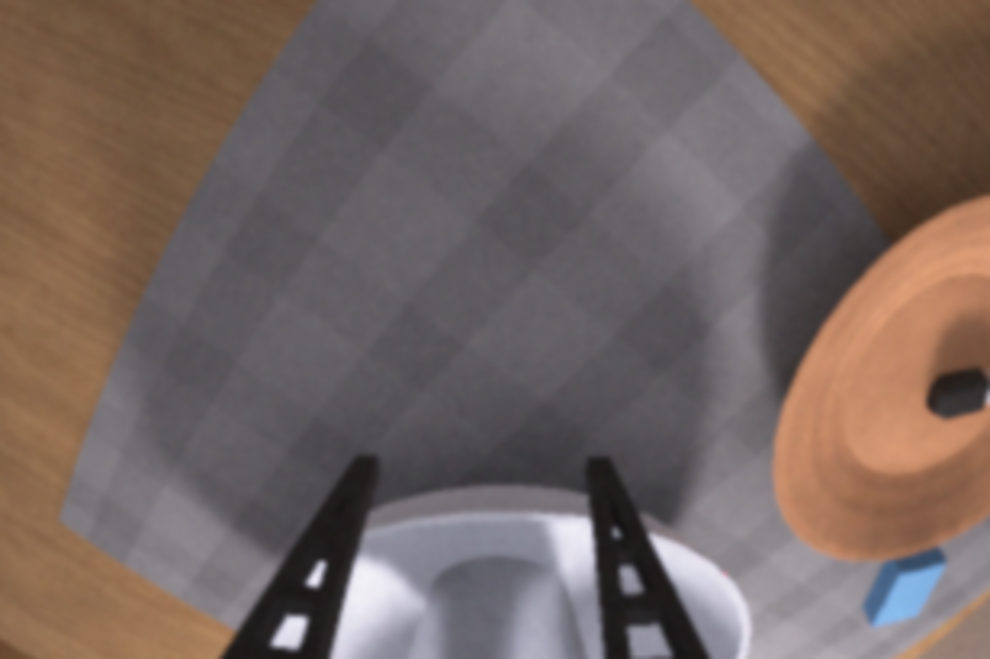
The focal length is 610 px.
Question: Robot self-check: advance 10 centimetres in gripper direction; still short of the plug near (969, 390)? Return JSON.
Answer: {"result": false}

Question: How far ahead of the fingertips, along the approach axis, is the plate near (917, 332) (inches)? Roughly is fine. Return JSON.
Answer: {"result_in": 3}

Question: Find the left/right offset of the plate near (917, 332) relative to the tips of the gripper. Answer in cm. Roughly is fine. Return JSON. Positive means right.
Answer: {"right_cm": 15}

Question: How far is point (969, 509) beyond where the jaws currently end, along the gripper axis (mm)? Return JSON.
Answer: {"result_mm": 66}

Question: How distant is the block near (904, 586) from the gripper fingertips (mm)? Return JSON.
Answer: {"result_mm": 259}

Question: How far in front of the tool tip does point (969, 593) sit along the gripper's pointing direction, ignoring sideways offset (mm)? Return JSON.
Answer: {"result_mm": 86}

